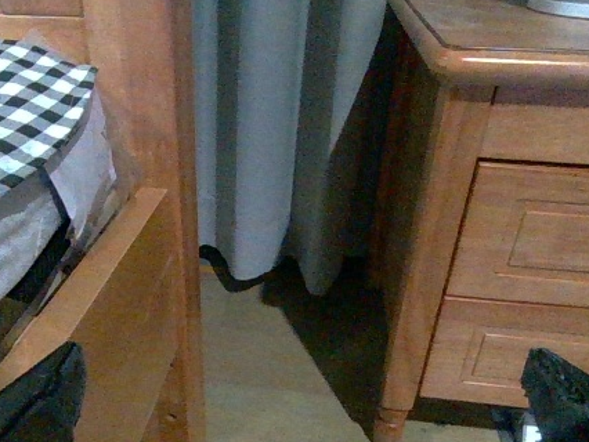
What's the camera's distance to the spot at pixel [136, 200]? Answer in centimeters. Just the number.
39
What's the camera's distance to the spot at pixel [555, 308]? Answer in centimeters. Just the number.
53
What's the camera's distance to the wooden bed frame post at pixel [136, 119]? Answer in centimeters. Just the number.
39
